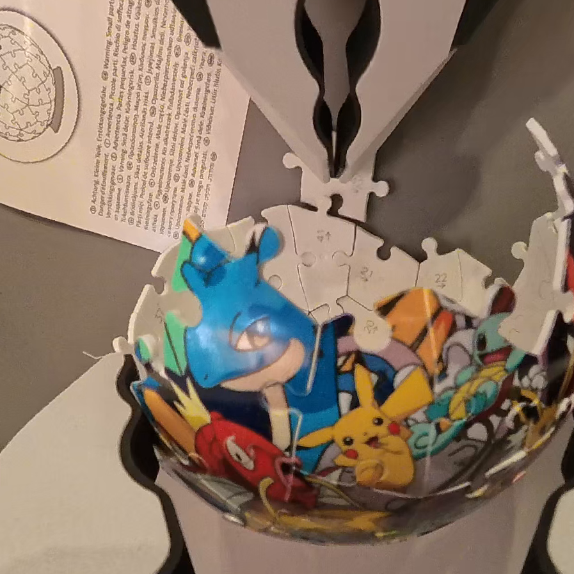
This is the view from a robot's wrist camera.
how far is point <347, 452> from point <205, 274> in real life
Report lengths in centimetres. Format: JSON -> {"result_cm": 3.6}
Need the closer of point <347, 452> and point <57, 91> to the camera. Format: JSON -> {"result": "point <347, 452>"}
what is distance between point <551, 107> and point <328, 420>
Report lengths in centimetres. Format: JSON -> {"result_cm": 15.3}
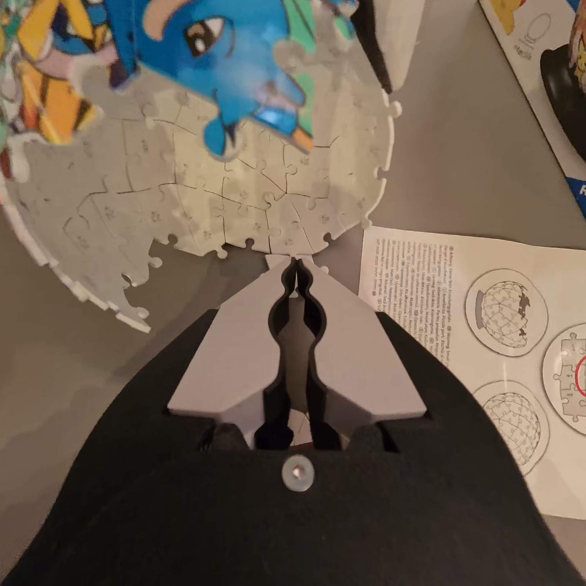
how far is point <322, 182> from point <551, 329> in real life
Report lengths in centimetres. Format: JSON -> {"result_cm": 15.9}
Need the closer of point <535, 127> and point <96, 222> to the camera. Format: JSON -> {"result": "point <96, 222>"}
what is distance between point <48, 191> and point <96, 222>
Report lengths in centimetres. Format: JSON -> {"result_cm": 2.1}
